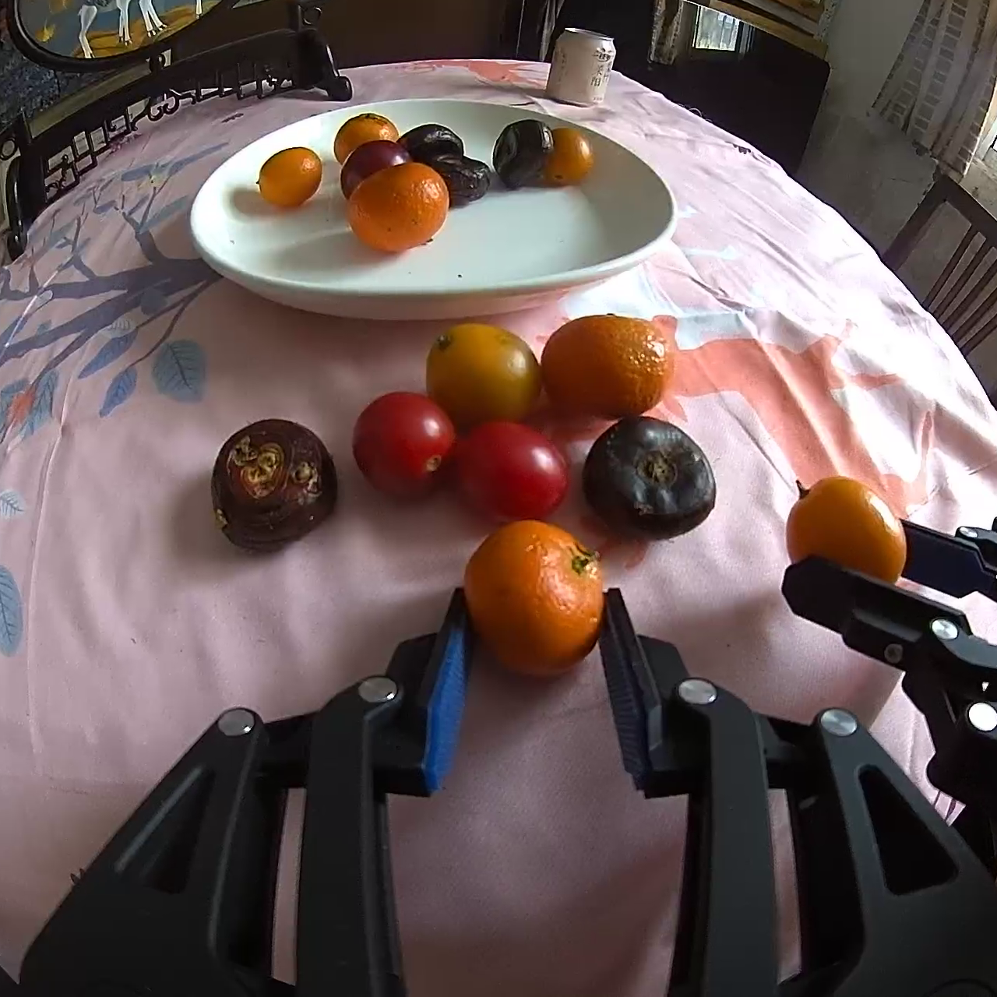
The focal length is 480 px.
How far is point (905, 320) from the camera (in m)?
0.260
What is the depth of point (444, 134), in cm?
21.2
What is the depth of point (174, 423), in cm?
14.2
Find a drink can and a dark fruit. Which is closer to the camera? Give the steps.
Drink can: at (567, 84), depth ≈ 37.8 cm
Dark fruit: at (649, 481), depth ≈ 13.7 cm
Comparison: 13.7 < 37.8
Closer to the camera: dark fruit
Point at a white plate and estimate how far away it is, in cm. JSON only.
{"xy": [511, 249], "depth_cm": 21.0}
